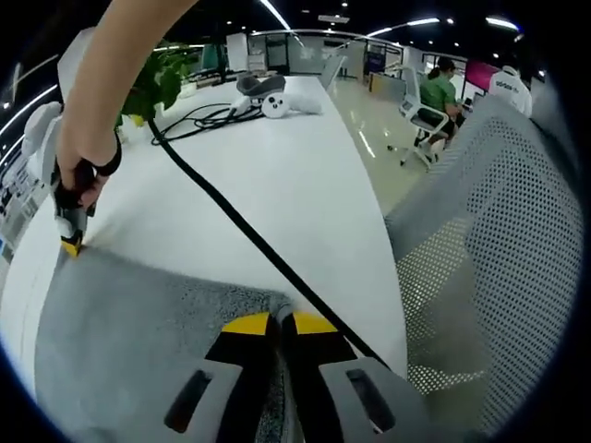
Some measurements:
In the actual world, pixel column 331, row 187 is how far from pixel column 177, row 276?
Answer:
About 0.182 meters.
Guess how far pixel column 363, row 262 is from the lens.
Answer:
About 0.152 meters.
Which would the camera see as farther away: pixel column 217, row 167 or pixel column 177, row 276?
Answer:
Pixel column 217, row 167.
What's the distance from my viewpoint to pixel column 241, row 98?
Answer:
About 0.411 meters.
